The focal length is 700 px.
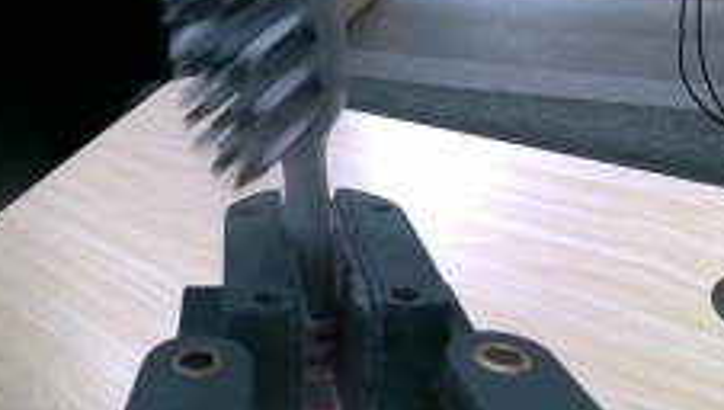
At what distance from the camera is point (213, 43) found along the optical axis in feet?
0.25

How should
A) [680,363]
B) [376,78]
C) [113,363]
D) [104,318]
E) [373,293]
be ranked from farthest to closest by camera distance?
[376,78] > [104,318] > [113,363] > [680,363] > [373,293]

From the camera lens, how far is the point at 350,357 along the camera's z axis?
8.8cm

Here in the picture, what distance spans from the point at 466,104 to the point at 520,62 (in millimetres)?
161

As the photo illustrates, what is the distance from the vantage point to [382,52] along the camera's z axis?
1.97 m

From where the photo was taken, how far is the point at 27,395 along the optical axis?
42.6cm

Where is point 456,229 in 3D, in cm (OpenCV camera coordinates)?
(6.0, 1.6, 48.1)

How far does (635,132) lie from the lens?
1.59 metres

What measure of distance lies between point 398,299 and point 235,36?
0.04m

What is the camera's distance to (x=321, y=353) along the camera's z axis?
0.10m

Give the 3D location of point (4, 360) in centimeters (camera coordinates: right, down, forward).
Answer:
(-24.9, 10.9, 45.3)

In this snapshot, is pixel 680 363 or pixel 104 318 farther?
pixel 104 318

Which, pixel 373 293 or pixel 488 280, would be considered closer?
pixel 373 293

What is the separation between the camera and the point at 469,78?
187.0cm

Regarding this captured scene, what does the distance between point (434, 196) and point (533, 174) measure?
0.226 feet

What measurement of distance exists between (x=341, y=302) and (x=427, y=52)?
1884 millimetres

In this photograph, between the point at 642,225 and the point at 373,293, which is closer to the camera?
the point at 373,293

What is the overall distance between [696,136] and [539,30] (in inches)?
19.71

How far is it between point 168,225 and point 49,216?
0.411 ft

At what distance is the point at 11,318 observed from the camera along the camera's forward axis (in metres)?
0.48

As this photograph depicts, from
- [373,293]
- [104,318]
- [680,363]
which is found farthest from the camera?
[104,318]

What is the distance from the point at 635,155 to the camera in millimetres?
1537

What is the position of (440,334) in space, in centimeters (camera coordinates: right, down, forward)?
(0.8, 1.5, 8.0)
